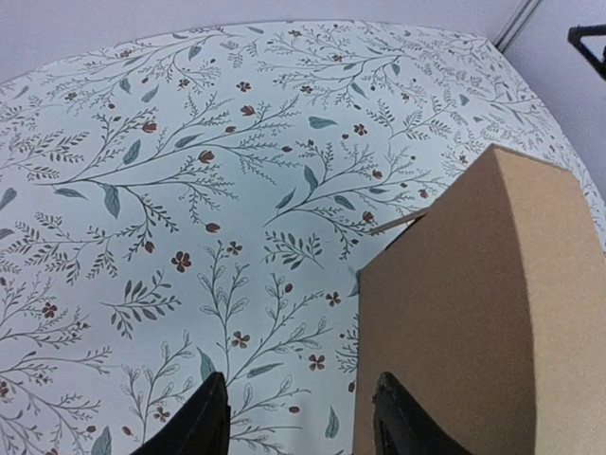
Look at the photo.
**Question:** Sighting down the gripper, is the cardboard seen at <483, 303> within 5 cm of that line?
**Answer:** No.

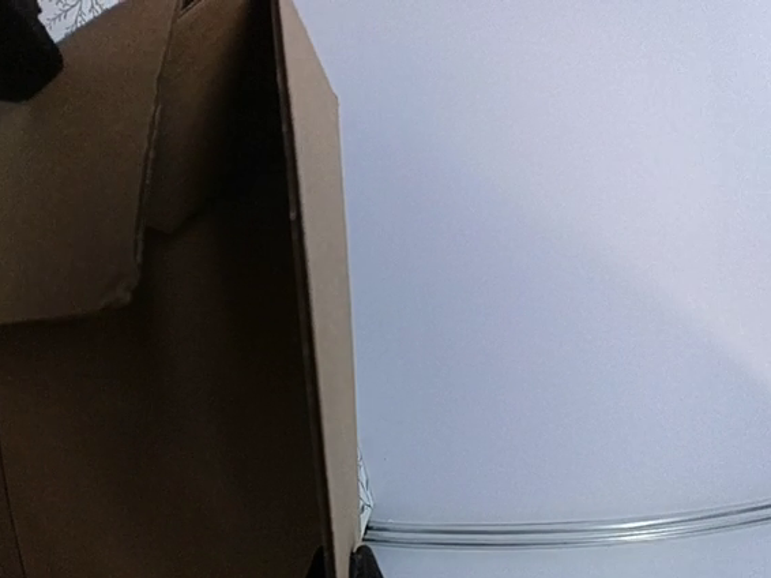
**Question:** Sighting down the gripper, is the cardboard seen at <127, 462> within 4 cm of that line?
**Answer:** No.

